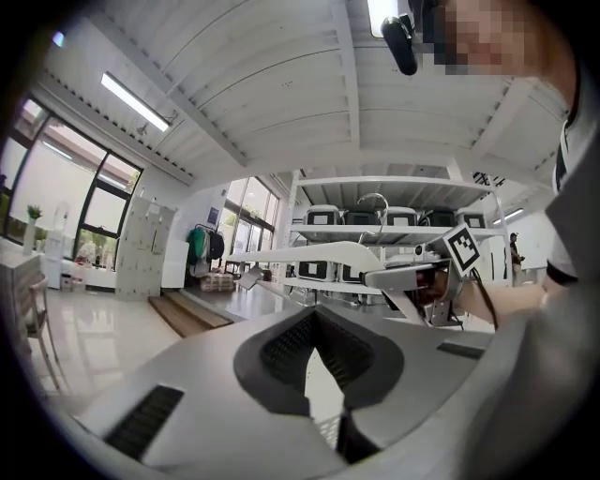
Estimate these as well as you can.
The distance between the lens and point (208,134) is 1.400 m.
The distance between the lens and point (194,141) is 1.648 m.
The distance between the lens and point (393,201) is 1.331 m.
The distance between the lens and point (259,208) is 5.252 m.
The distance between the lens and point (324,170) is 4.896 m.
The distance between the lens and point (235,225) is 4.140 m.
